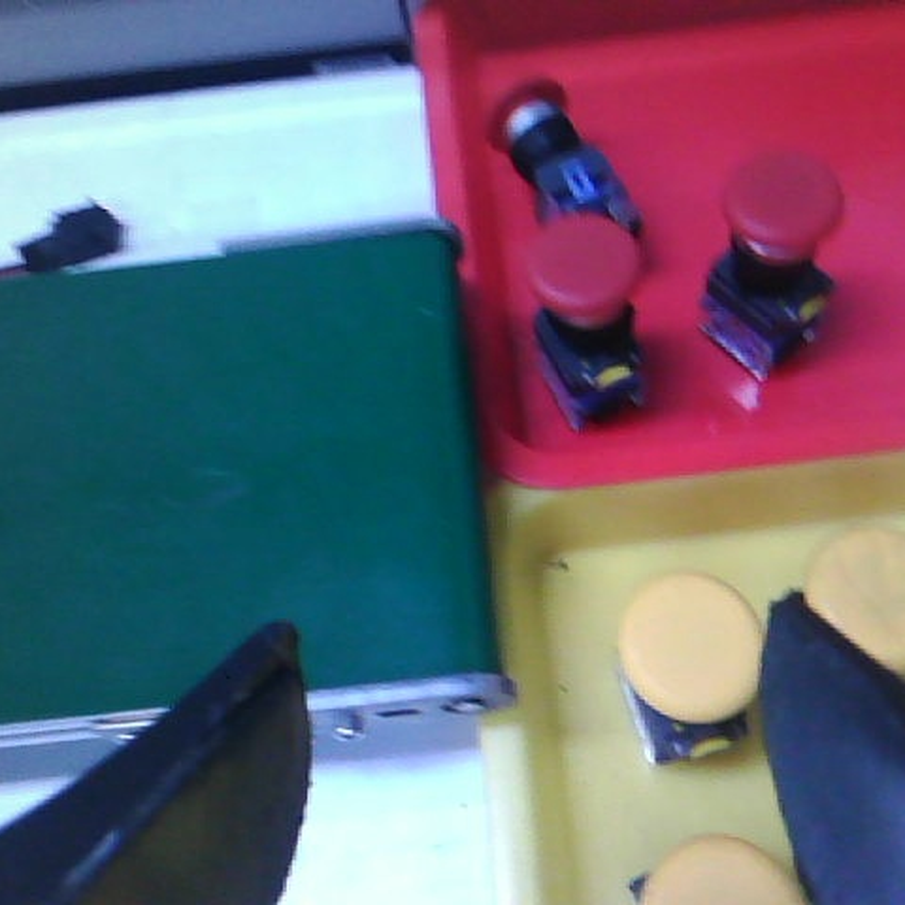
Prompt: If y coordinates were measured upward from the bottom edge of the photo, which of the yellow-capped btn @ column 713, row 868 or the yellow button @ column 689, row 630 would have the smaller y?
Response: The yellow-capped btn.

Prompt: Plotting raw top-origin pixel (x, y) centers on a standard y-up chart, which point sits nearer the chart's bottom, the yellow button @ column 689, row 630 or the yellow-capped btn?
Response: The yellow button.

Prompt: Imagine arms parked at each side of the frame. Which arm, right or left, would need to stretch less to reach the yellow-capped btn?
Response: Right.

